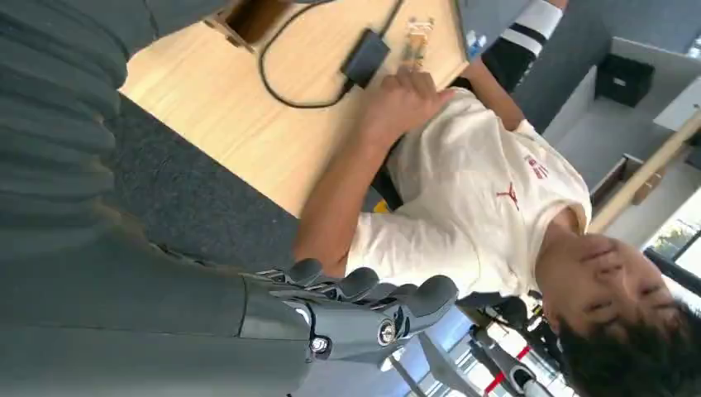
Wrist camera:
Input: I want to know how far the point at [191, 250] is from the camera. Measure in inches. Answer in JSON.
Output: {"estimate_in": 58.5}
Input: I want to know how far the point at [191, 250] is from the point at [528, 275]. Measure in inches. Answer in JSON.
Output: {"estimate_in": 50.8}
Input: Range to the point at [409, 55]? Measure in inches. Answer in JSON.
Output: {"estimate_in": 23.0}
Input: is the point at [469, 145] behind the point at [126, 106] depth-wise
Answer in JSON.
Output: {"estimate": false}
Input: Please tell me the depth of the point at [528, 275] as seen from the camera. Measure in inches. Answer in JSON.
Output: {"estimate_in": 26.9}
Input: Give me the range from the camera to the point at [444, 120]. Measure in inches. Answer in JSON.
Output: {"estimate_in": 30.8}
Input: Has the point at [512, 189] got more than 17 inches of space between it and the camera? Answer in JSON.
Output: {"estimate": true}
